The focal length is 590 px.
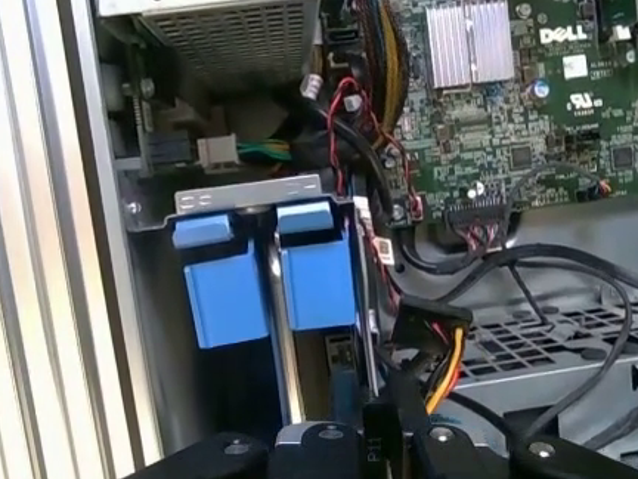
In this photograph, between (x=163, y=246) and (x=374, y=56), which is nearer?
(x=163, y=246)

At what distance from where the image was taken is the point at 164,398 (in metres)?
0.19

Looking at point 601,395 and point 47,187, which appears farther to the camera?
point 47,187

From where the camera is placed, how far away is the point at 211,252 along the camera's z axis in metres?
0.18

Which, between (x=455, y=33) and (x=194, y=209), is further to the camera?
(x=455, y=33)

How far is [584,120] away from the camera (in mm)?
319

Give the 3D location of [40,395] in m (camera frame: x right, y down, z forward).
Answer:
(-0.163, 0.091, 0.345)

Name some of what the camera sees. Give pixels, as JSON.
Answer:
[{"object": "disk", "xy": [374, 380]}]

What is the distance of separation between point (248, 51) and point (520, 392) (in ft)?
0.59

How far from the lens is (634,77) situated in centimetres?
31.8

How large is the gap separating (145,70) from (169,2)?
36 millimetres

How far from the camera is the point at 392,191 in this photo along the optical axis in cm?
31.8

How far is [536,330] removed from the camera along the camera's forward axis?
0.31 meters

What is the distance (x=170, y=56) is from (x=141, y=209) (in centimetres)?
6.0

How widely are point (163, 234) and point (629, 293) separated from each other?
26.6 cm

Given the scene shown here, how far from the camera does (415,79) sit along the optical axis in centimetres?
31.3

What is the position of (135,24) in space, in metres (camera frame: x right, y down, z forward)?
(-0.054, -0.064, 0.172)

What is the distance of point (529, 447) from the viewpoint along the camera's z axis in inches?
4.33
